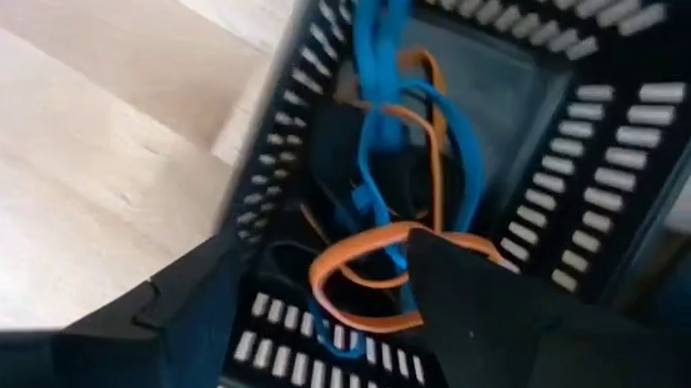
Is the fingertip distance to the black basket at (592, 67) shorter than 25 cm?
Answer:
Yes
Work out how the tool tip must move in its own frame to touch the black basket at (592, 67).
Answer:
Right 9.6 cm, up 4.2 cm and forward 5.1 cm
